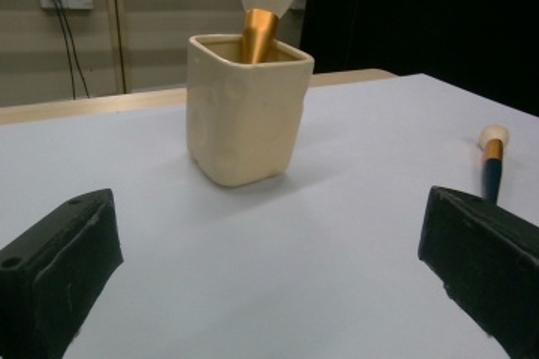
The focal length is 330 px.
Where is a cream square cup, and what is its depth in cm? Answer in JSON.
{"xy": [246, 109], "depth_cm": 23.5}
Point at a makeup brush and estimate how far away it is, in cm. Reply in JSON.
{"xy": [259, 30], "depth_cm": 27.0}
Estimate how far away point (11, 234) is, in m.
0.22
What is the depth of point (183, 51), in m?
1.54
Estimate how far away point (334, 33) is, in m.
1.42
